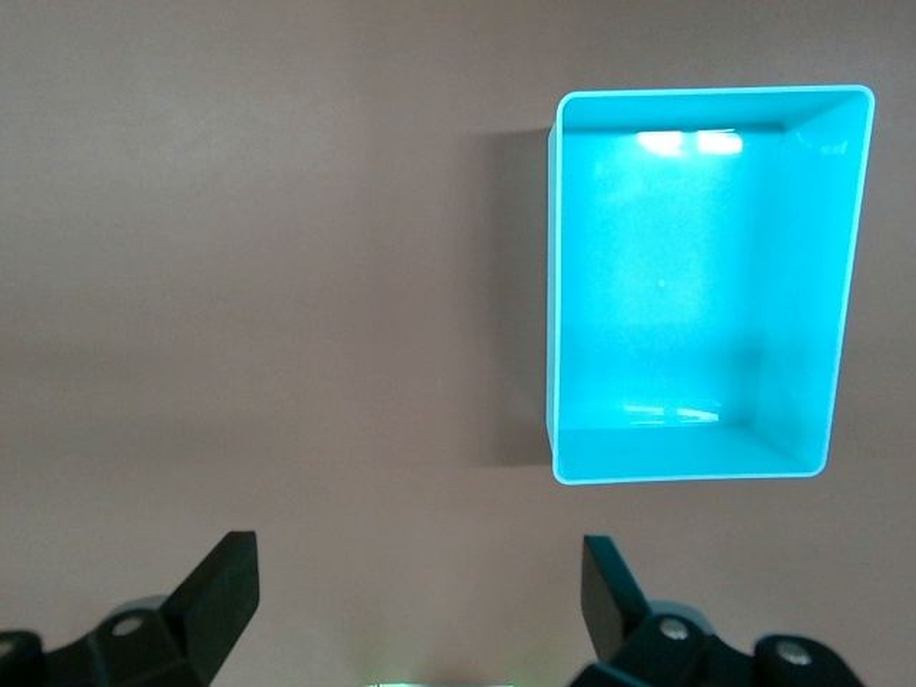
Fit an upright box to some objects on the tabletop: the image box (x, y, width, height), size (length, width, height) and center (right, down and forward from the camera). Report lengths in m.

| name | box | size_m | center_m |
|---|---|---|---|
| blue plastic bin | [547, 86, 327, 398] | [0.322, 0.247, 0.096] | [0.198, -0.048, 0.500] |

